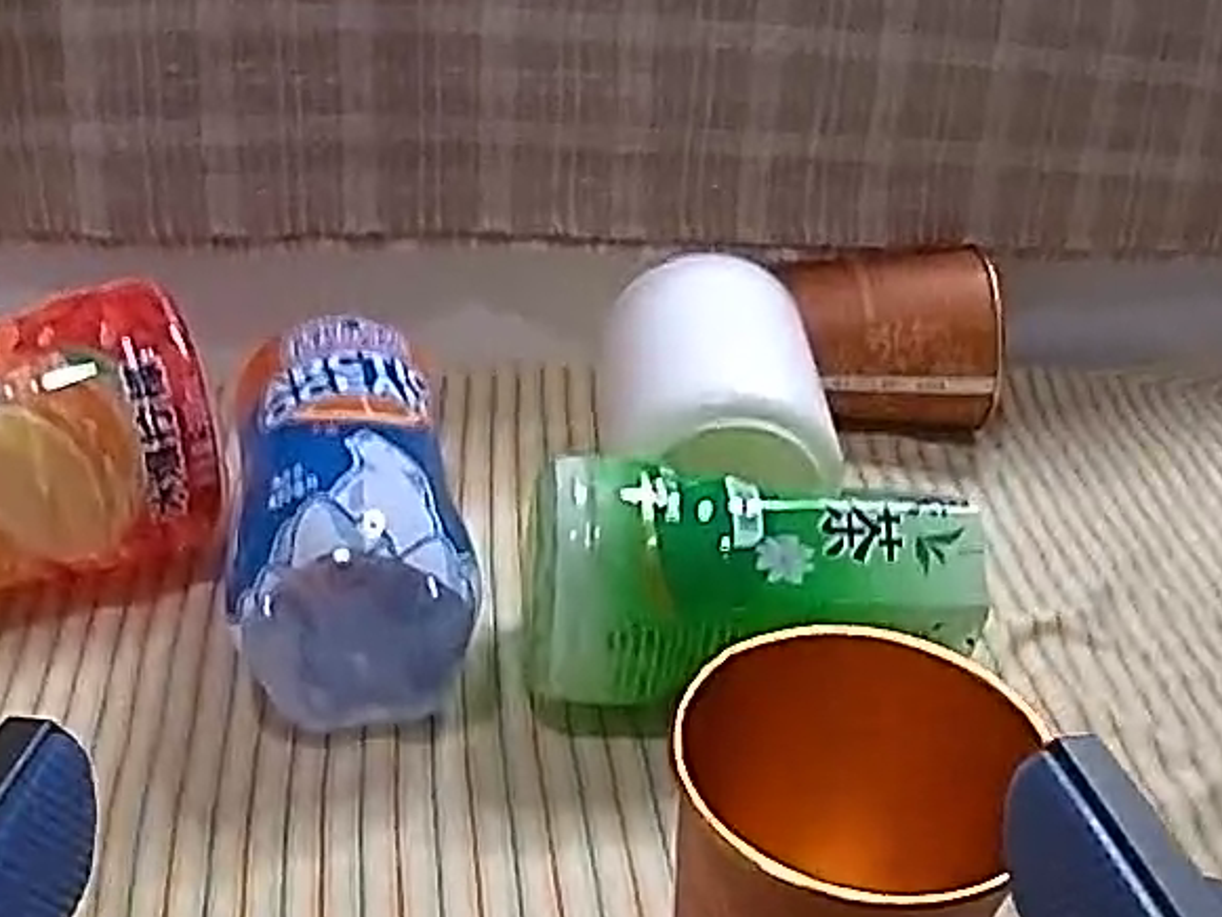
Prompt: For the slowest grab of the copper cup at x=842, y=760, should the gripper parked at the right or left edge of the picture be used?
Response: left

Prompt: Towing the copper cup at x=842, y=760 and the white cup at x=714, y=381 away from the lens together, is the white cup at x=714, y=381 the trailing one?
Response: no

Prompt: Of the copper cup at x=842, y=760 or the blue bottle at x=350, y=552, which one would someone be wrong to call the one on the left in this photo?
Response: the copper cup

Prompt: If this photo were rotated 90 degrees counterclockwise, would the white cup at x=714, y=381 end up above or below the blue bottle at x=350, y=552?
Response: above

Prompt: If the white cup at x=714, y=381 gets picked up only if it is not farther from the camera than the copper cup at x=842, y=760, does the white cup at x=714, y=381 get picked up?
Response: no

